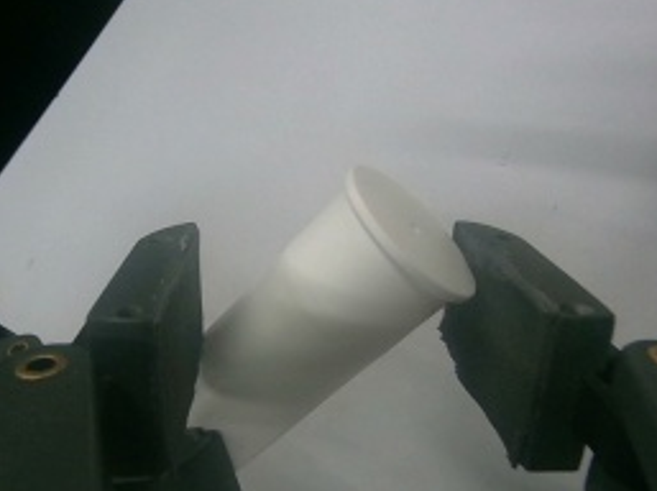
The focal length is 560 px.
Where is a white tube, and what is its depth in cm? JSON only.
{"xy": [371, 269], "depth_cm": 7.5}
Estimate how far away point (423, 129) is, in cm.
19.0
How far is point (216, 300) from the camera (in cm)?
21.2
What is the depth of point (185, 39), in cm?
35.0
